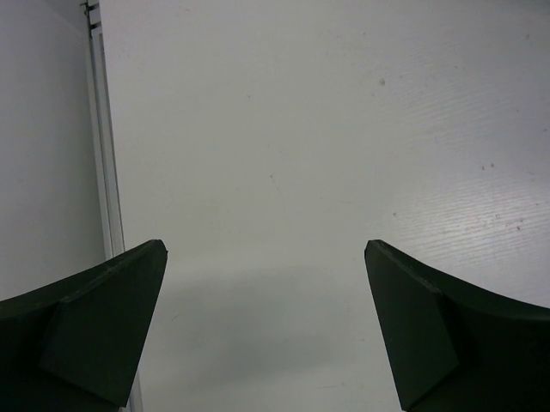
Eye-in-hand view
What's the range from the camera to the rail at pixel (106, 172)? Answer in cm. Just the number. 41.0
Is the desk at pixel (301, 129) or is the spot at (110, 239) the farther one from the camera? spot at (110, 239)
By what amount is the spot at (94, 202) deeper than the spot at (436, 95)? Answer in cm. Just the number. 17.6
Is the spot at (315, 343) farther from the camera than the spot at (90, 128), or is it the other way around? spot at (90, 128)
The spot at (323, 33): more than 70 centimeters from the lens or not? no
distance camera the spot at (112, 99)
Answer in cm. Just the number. 39.0
